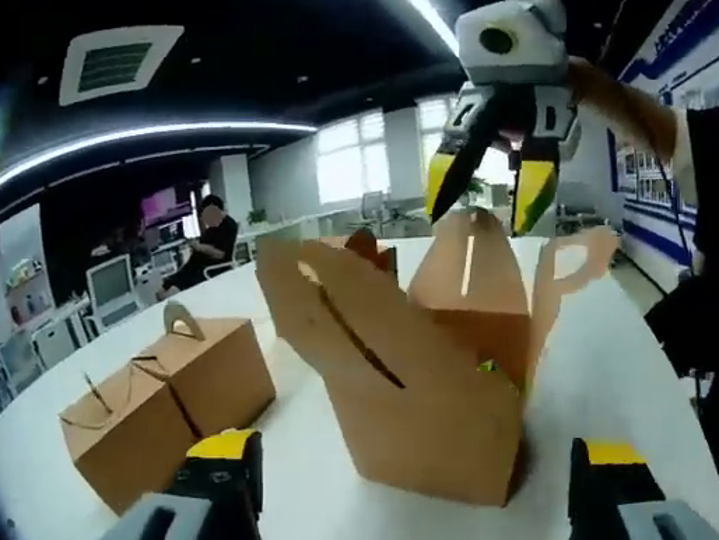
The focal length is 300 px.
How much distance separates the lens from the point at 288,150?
5667 millimetres

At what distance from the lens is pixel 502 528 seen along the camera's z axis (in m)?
0.097

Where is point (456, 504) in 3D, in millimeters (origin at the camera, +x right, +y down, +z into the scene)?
(50, 133, 123)

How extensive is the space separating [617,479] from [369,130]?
5459mm

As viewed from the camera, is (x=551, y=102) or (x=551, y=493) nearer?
(x=551, y=493)

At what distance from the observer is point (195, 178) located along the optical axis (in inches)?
205.94

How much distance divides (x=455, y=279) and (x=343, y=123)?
220.34 inches

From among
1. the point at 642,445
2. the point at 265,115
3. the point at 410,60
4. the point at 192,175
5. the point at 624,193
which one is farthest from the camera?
the point at 192,175

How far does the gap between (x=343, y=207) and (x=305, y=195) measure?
0.928 metres

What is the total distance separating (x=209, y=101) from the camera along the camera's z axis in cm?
309.4

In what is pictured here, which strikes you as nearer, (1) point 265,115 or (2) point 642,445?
(2) point 642,445

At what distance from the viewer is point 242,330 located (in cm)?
23.6

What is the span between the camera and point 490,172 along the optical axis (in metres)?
4.061

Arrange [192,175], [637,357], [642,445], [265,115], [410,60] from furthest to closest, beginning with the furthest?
[192,175] > [265,115] > [410,60] > [637,357] > [642,445]

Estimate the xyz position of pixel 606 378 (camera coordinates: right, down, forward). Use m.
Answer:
(0.215, 0.092, 0.180)

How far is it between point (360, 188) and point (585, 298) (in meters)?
5.114

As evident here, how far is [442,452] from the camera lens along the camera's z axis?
11.4 cm

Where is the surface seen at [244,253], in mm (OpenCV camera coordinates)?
(-1749, -272, 4228)

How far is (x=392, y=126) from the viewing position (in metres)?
4.656

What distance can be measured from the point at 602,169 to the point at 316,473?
466.5 cm

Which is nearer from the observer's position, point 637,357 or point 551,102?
point 551,102

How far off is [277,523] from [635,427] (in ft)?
0.851

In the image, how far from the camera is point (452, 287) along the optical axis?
8.05 inches
